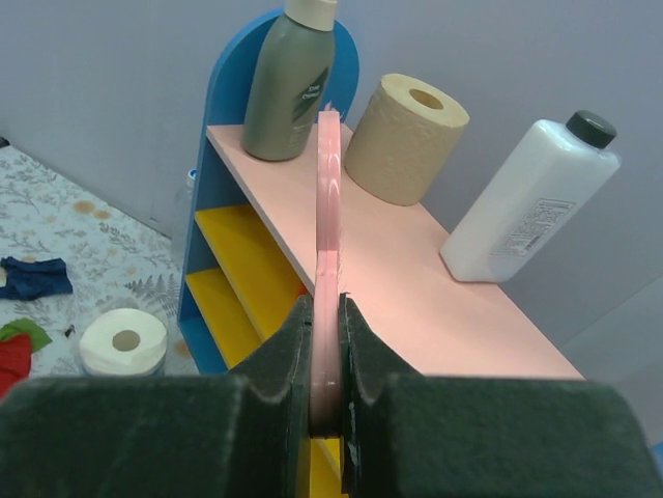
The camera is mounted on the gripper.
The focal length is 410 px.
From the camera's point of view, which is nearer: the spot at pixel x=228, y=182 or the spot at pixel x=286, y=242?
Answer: the spot at pixel x=286, y=242
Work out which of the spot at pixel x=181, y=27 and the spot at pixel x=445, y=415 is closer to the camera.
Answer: the spot at pixel x=445, y=415
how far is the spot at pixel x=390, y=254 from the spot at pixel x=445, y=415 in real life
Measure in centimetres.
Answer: 37 centimetres
